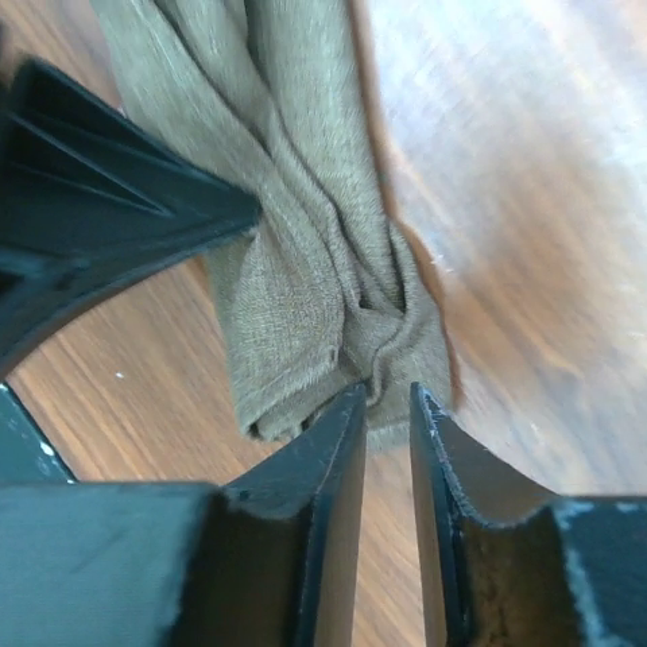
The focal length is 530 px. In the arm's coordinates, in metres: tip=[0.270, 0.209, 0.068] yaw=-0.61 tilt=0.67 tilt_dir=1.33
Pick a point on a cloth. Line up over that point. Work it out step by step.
Cloth: pixel (243, 84)
Where the gripper would land: (425, 344)
Error right in the image ≈ -0.066 m
Error up in the image ≈ 0.093 m
Image right, in the arm's axes = (cos(yaw), sin(yaw)) = (cos(-0.61), sin(-0.61)) = (0.820, -0.573)
Image up, in the arm's axes = (-sin(yaw), cos(yaw)) = (0.573, 0.820)
Move = error right × image right + error up × image up = -0.066 × (0.820, -0.573) + 0.093 × (0.573, 0.820) = (-0.001, 0.114) m
Target = tip + move = (0.270, 0.209) + (-0.001, 0.114) = (0.269, 0.323) m
Distance to move = √((-0.001)² + 0.114²) = 0.114 m
Lined up already (within 0.02 m)? 0.114 ≥ 0.02, so no
